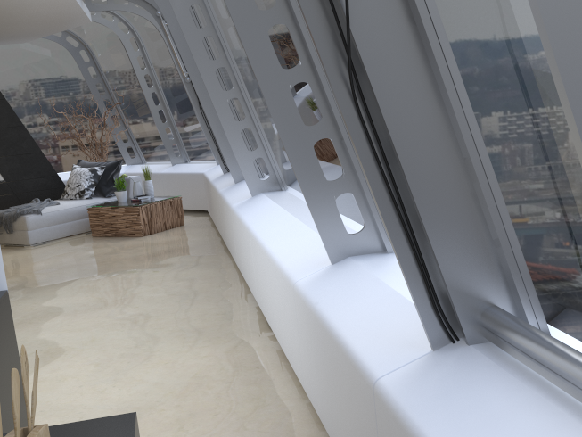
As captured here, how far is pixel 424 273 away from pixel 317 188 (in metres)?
1.53

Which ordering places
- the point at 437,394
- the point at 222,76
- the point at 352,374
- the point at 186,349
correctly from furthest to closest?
the point at 222,76, the point at 186,349, the point at 352,374, the point at 437,394

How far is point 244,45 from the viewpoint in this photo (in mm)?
3828

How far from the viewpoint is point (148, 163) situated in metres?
14.0

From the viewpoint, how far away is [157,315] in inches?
246

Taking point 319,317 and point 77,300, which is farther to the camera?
point 77,300

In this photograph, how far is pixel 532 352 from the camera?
2121 millimetres

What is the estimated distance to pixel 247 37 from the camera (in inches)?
151

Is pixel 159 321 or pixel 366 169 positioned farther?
pixel 159 321

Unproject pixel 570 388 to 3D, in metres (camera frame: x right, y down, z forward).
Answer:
(0.70, 0.43, 1.96)

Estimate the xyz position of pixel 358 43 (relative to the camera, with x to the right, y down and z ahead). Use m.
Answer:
(0.20, -0.50, 2.29)

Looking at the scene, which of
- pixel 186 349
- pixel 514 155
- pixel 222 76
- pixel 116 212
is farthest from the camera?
pixel 116 212

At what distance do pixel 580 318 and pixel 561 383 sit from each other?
200 mm

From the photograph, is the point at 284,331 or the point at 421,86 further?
the point at 284,331

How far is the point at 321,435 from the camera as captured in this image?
3.66 m

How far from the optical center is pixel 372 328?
296cm

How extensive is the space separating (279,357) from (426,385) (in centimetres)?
261

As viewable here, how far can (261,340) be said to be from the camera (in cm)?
527

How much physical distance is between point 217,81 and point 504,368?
546 centimetres

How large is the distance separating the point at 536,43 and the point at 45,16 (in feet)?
30.7

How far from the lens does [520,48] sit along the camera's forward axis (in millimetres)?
1811

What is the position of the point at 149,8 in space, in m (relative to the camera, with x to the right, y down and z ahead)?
(-1.78, -2.63, 10.05)

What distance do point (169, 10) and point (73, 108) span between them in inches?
222
